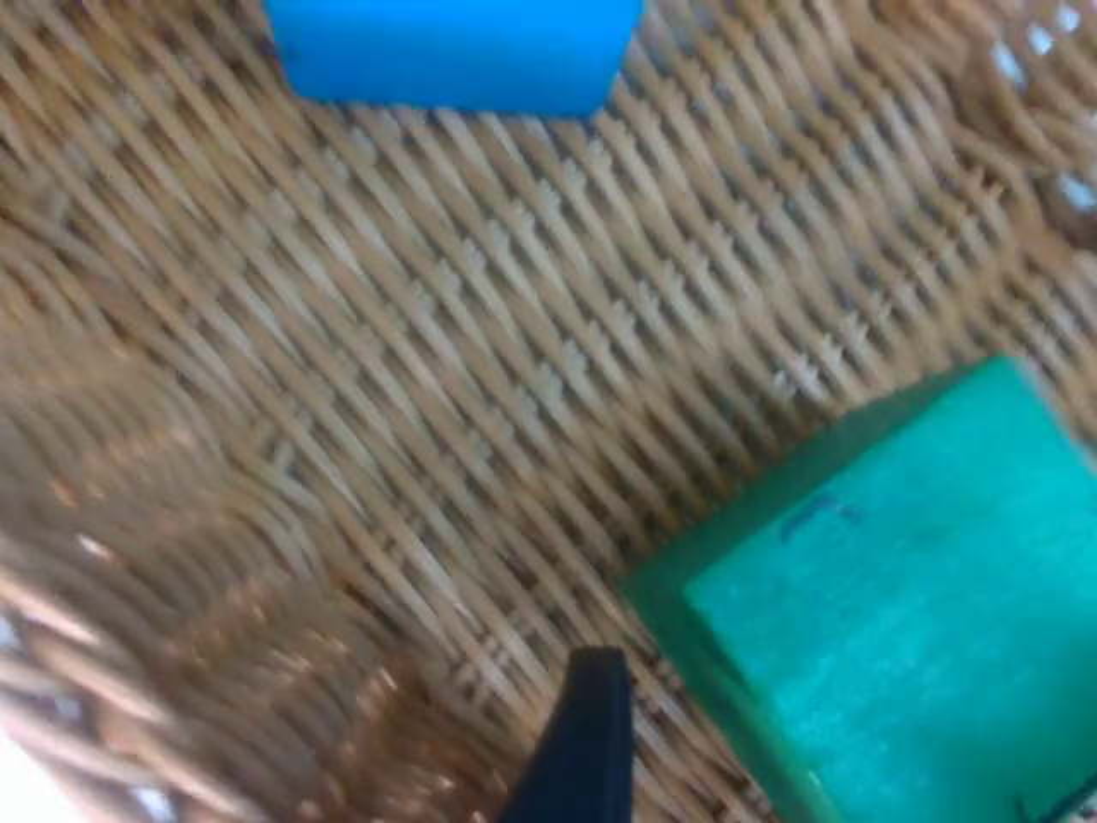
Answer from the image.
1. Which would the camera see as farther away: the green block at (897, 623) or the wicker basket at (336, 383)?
the wicker basket
